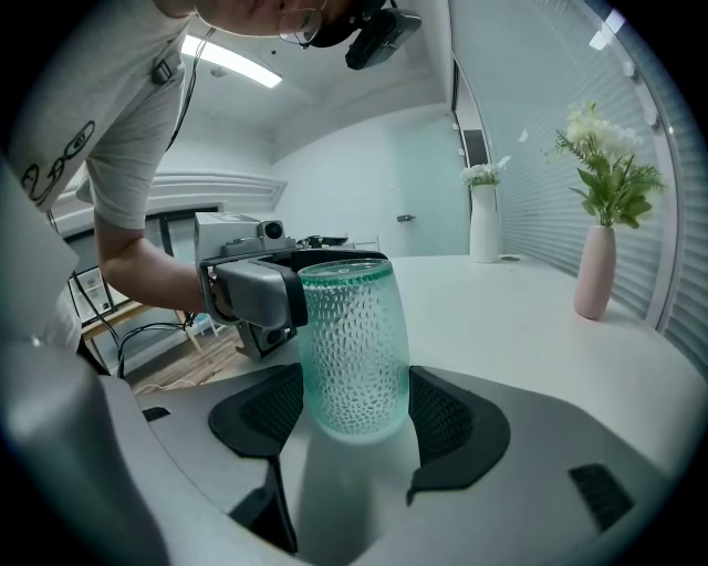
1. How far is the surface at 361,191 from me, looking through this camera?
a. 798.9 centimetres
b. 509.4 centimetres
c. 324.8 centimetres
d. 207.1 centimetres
d
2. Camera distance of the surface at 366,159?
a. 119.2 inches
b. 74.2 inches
b
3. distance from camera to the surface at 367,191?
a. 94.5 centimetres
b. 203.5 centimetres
b
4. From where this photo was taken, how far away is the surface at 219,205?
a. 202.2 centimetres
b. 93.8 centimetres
a
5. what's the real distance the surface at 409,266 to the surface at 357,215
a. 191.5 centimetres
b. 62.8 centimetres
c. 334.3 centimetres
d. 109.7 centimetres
a
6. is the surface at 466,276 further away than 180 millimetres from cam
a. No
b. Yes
b
